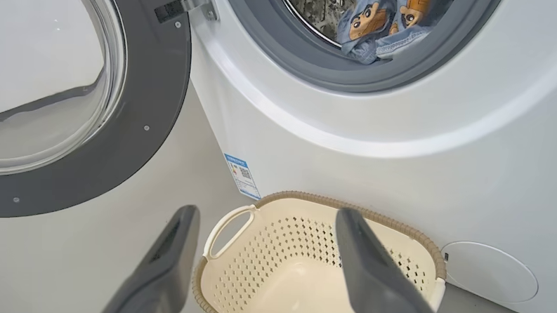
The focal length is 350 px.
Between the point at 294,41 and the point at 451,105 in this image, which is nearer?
the point at 451,105

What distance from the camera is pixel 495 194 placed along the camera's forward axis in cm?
32.0

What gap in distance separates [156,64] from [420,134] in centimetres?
32.2

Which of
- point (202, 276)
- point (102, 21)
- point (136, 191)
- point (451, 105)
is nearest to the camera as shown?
point (451, 105)

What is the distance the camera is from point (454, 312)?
0.428 m

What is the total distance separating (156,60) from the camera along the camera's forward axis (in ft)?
1.394

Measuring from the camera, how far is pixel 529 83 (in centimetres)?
26.2

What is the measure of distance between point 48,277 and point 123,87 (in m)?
0.464

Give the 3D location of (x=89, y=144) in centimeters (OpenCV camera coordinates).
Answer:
(-24.9, -1.6, 43.5)

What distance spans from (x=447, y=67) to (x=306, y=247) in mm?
339

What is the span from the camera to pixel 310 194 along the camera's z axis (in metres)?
0.480

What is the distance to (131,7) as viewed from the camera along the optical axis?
15.03 inches

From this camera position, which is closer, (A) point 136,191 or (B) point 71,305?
(B) point 71,305

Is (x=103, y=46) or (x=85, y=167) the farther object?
(x=85, y=167)

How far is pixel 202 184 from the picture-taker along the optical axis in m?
0.767

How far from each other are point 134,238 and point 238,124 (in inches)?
13.52

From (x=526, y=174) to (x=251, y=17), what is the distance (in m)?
0.320

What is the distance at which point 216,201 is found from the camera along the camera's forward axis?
708 mm

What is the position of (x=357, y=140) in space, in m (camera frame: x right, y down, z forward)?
(0.094, -0.020, 0.412)

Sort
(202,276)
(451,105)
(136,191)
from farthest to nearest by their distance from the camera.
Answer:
(136,191)
(202,276)
(451,105)

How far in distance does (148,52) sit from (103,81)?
0.214 ft

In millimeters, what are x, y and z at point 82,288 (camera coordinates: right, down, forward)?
(-355, 241, 592)

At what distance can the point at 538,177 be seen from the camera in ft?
0.939
